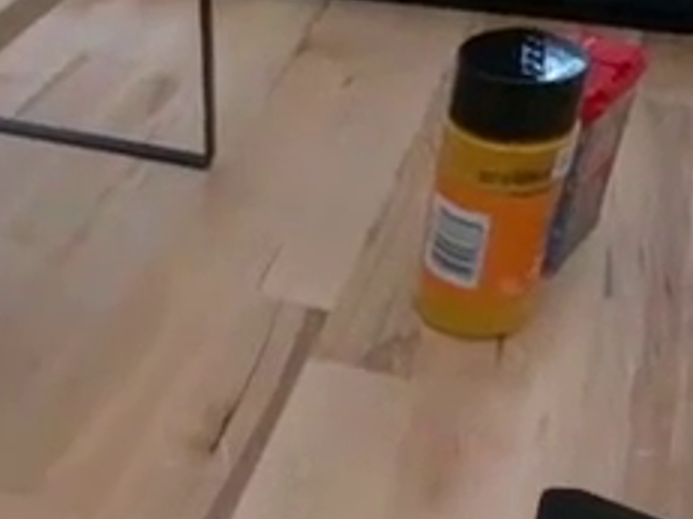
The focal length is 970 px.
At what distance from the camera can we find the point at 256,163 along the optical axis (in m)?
0.516

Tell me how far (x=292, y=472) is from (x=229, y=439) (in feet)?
0.091

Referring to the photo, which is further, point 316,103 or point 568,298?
point 316,103

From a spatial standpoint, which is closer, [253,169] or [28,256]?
[28,256]

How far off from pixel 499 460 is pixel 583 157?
0.131 m

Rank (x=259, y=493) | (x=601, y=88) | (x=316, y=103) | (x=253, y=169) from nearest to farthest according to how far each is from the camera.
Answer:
1. (x=259, y=493)
2. (x=601, y=88)
3. (x=253, y=169)
4. (x=316, y=103)

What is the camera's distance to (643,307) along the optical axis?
440 millimetres

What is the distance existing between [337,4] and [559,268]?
0.302 m

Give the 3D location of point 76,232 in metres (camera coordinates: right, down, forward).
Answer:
(-0.129, -0.014, 0.457)

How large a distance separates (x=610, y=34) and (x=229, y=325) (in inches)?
13.96

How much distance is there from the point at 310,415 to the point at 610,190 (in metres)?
0.216

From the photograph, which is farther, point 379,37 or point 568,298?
point 379,37

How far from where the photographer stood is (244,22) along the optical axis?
65.8 centimetres

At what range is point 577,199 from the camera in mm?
444

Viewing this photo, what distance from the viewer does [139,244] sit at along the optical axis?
0.453 m

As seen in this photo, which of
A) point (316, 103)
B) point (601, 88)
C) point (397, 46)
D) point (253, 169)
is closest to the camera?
point (601, 88)

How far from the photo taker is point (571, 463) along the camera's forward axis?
364 millimetres

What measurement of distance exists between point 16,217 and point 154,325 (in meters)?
0.110

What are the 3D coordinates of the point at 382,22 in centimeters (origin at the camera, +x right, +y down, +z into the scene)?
(1.8, -14.9, 66.2)

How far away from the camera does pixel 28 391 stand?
368 mm

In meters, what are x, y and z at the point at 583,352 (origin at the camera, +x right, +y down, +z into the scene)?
(0.090, 0.038, 0.414)

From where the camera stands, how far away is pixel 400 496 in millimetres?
344

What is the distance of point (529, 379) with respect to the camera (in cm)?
39.8
